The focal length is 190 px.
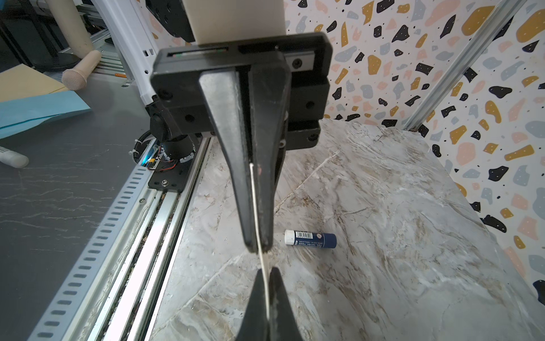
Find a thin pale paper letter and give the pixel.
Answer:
(262, 259)

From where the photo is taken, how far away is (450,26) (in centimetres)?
53.3

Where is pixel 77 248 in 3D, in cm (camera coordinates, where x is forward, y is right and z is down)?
(31.2, -31.1, 12.1)

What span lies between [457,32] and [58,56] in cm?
123.5

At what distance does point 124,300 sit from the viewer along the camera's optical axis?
0.282 m

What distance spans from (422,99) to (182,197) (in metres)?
0.828

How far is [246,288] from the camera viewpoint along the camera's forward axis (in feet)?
1.031

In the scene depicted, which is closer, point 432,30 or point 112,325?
point 112,325

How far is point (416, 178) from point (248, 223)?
63.1 cm

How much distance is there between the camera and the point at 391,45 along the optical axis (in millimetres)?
574

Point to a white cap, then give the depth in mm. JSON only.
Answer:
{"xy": [290, 237], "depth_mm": 357}

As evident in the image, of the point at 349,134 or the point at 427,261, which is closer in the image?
the point at 427,261

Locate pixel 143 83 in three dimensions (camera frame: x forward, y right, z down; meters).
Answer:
(0.323, -0.210, -0.135)

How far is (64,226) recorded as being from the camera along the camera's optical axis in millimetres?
328

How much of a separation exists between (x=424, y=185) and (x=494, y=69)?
13.44 inches

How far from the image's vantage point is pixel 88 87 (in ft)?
1.862

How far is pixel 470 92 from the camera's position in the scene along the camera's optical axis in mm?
568

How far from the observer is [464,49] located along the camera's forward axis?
0.566 m

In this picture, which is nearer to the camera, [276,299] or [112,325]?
[276,299]
